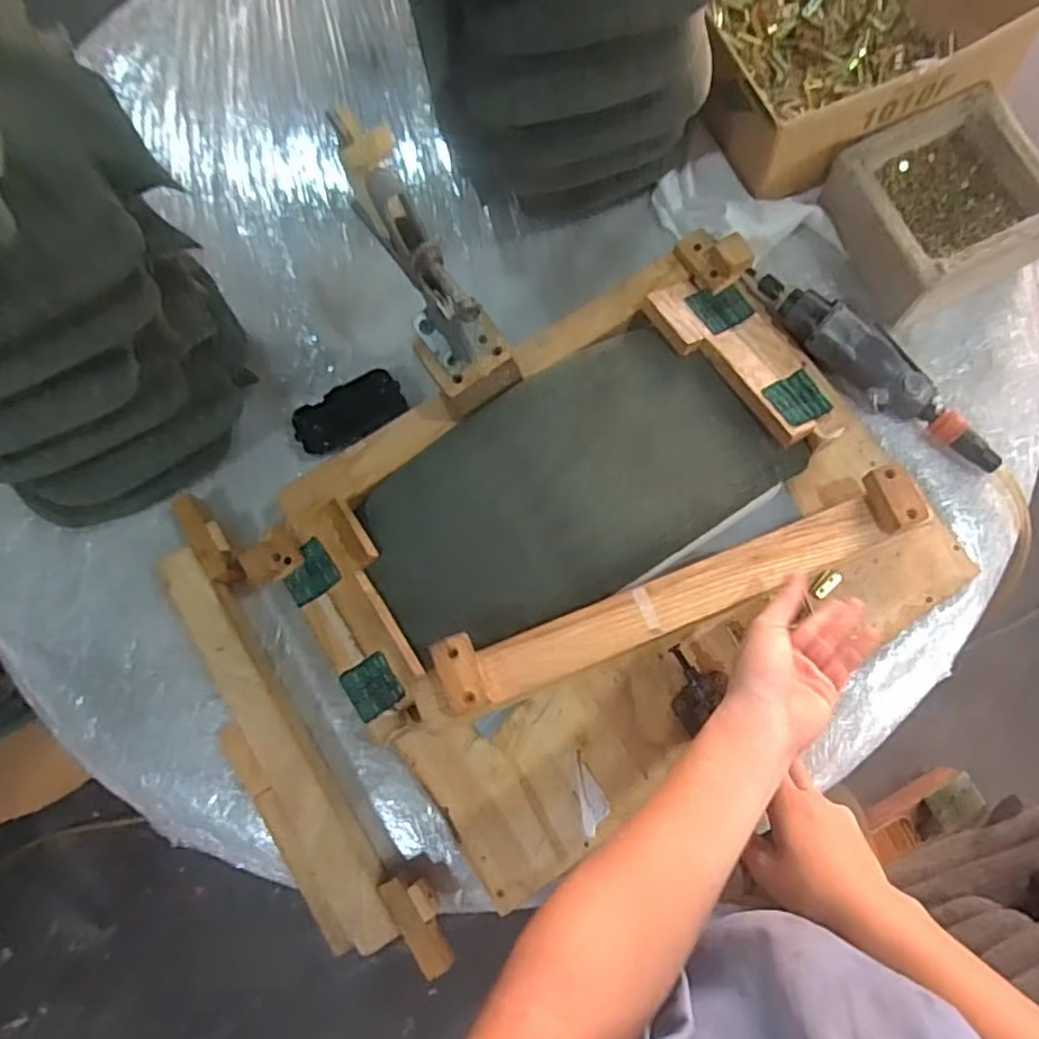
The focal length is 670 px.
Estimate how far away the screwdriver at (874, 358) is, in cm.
66.0
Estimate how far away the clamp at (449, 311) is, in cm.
49.2
